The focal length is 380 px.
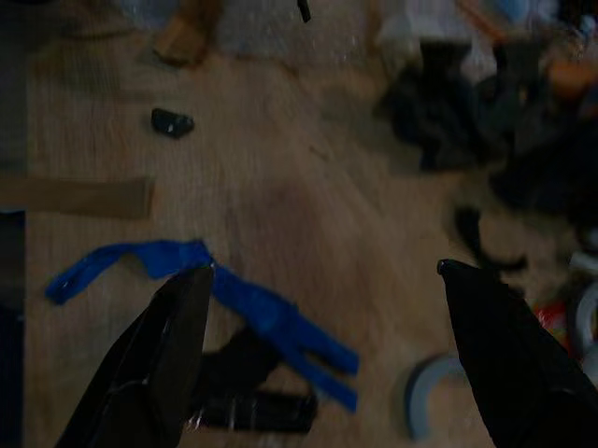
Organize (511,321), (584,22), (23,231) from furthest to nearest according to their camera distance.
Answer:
(584,22) → (23,231) → (511,321)

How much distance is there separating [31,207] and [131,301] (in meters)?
0.101

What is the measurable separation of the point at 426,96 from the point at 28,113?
0.311 meters

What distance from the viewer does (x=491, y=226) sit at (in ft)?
0.947

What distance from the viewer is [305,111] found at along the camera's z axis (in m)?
0.323

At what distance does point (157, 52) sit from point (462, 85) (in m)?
0.248

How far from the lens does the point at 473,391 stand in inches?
3.38

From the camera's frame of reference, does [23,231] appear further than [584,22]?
No

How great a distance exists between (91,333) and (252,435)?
0.113 metres

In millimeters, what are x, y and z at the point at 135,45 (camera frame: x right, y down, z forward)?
(-144, -154, 337)

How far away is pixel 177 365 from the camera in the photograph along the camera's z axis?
8.1 centimetres

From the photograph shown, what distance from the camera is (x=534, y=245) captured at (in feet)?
0.930

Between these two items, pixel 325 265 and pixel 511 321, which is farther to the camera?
pixel 325 265

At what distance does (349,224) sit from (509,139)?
0.135 m

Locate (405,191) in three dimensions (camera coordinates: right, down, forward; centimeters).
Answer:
(8.6, -2.1, 29.8)

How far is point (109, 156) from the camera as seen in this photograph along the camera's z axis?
0.286 m

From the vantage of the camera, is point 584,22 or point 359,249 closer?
point 359,249

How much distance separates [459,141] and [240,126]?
0.563 ft

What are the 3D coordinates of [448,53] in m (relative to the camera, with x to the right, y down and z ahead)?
(0.109, -0.118, 0.271)

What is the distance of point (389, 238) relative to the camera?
279 mm

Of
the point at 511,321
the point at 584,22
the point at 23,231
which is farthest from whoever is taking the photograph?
the point at 584,22

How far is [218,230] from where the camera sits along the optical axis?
0.266 metres

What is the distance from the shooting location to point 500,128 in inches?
10.75
